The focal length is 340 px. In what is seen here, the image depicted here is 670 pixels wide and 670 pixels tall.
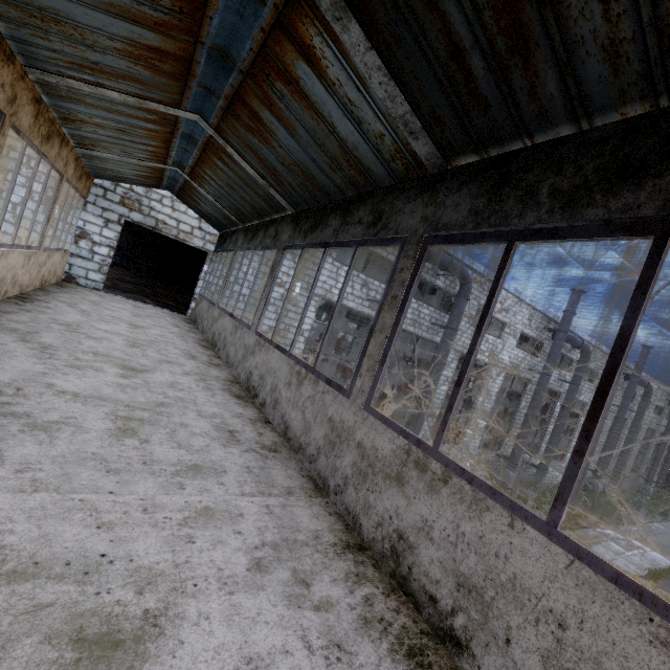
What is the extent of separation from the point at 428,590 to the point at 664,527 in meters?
36.1

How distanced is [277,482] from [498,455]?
22576 millimetres

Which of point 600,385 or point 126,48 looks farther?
point 126,48

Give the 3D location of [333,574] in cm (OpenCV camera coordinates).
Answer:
(-1, 141, 198)

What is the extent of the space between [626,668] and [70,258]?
39.2 feet

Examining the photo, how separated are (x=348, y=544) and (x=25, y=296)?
706cm

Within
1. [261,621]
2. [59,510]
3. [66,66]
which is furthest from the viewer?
[66,66]

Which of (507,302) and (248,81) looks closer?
(248,81)

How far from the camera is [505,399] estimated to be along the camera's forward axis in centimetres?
4288

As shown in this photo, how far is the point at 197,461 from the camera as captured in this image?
267 cm

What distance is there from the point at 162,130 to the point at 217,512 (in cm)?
565

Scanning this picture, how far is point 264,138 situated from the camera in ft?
13.4

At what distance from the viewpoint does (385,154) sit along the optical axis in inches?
120

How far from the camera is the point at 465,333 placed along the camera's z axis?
17750 mm

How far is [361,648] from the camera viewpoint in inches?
62.0

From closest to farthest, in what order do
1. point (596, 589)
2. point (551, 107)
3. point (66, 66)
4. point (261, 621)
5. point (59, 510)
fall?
point (596, 589) < point (261, 621) < point (59, 510) < point (551, 107) < point (66, 66)

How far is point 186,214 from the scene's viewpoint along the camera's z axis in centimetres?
1032

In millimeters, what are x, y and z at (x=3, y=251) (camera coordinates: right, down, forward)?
(-4733, -1189, 4785)

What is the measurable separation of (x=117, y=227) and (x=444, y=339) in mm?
13168

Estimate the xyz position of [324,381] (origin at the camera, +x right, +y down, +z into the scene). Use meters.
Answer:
(-0.11, 0.47, 3.39)

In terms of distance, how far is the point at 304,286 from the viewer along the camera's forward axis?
12.7 m

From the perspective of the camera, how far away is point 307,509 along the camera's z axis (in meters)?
2.54

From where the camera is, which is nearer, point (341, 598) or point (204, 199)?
point (341, 598)
